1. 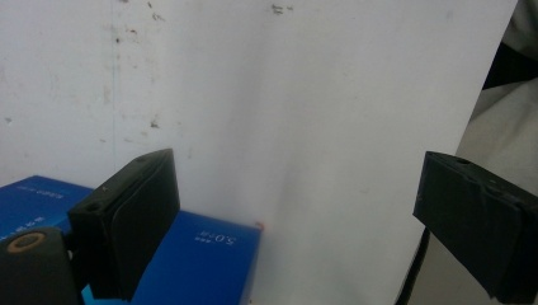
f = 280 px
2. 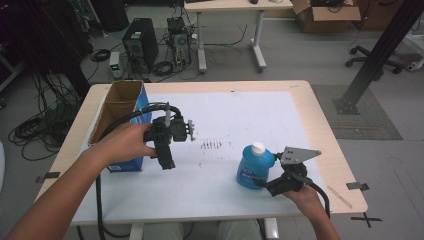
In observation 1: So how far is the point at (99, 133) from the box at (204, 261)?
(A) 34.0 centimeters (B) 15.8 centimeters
B
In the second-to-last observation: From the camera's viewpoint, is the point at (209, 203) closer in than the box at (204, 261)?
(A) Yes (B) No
B
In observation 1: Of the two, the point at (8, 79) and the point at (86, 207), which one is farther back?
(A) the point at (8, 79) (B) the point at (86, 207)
A
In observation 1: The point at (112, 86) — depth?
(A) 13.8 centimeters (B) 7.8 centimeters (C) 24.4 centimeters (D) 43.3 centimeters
C
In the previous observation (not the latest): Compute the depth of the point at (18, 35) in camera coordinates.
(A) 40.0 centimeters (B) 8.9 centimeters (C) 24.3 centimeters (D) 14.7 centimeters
C
